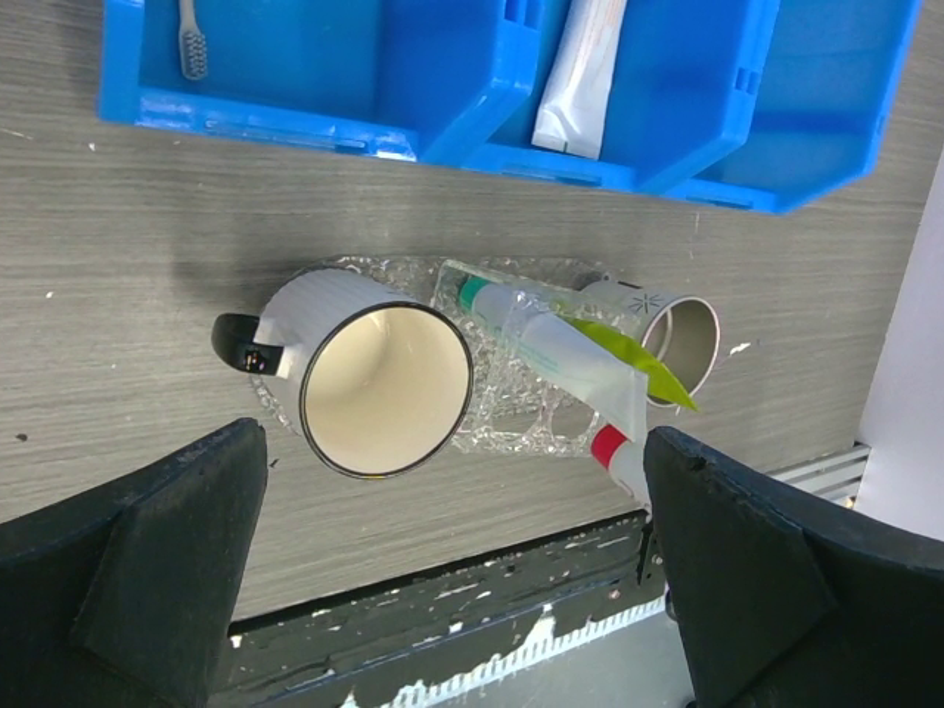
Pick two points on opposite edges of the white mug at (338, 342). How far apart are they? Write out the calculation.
Real span ≈ 12.0 cm
Edges: (281, 286), (441, 445)
Span in pixels = √((441 - 281)² + (445 - 286)²) = 226 px
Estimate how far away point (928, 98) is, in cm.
64.7
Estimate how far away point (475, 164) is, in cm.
33.4
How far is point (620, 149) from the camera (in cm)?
41.1
